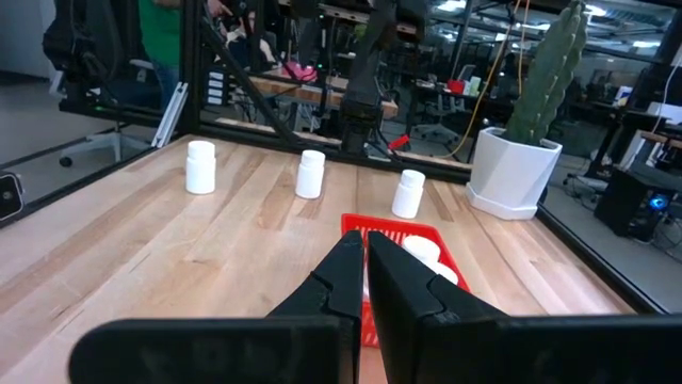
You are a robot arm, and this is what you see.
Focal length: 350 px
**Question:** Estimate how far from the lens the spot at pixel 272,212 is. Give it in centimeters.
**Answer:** Roughly 49.3 cm from the viewpoint.

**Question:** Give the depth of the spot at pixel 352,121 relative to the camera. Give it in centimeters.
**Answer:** Estimated at 72.7 cm.

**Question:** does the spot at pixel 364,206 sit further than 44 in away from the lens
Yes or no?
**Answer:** no

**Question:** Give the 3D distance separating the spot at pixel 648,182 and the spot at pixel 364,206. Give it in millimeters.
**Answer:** Best guess: 3211 mm.

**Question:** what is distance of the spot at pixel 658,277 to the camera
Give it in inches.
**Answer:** 91.3 in.

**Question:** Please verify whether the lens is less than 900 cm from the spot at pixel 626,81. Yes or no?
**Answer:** yes

